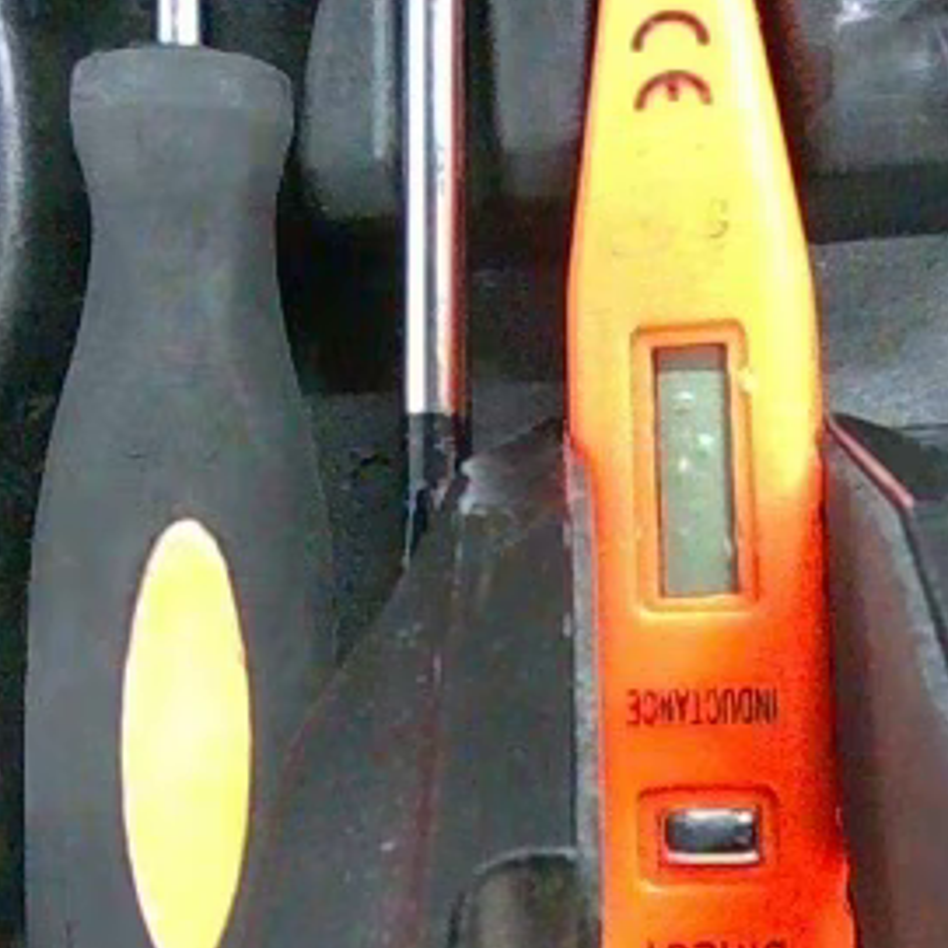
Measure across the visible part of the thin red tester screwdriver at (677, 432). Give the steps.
Physical span ≈ 1.7 cm
Opposite edges: (567, 437), (822, 427)
Span in pixels = √((822 − 567)² + (437 − 427)²) = 255 px
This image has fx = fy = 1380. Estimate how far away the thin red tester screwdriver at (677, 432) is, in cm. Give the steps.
Depth = focal length × physical span / span in pixels = 1380 × 1.7 / 255 = 9.2 cm
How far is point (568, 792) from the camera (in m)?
0.06
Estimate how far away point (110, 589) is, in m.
0.09
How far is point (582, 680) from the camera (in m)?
0.07
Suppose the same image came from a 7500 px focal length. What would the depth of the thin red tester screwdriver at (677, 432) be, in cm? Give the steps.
Depth = focal length × physical span / span in pixels = 7500 × 1.7 / 255 = 50.0 cm
